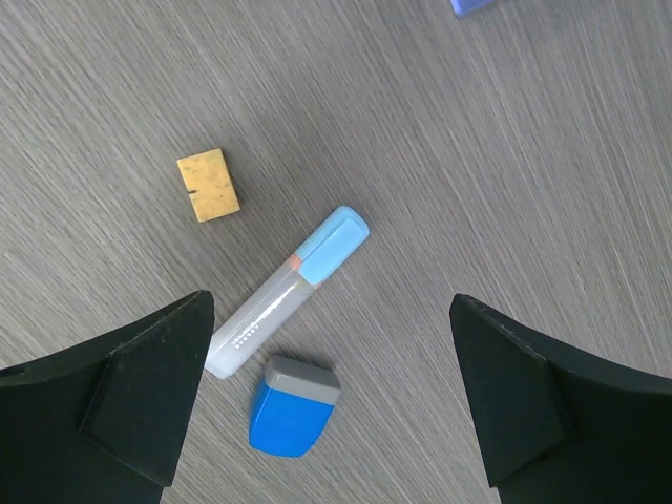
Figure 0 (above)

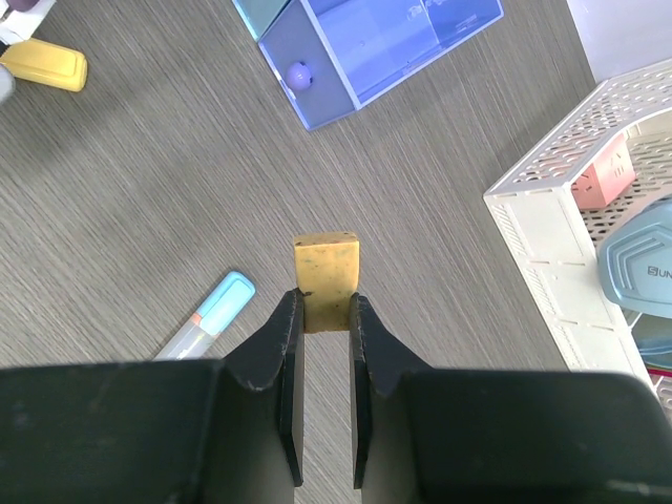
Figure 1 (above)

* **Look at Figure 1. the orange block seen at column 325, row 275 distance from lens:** 135 mm
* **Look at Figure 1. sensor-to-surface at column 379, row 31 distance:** 347 mm
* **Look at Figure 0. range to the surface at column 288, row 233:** 230 mm
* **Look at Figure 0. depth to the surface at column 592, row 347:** 308 mm
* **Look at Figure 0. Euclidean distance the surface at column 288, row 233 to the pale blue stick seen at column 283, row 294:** 34 mm
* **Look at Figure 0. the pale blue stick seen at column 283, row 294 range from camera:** 222 mm
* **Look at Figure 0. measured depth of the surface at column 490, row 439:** 110 mm
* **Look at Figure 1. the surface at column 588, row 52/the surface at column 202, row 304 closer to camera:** the surface at column 202, row 304
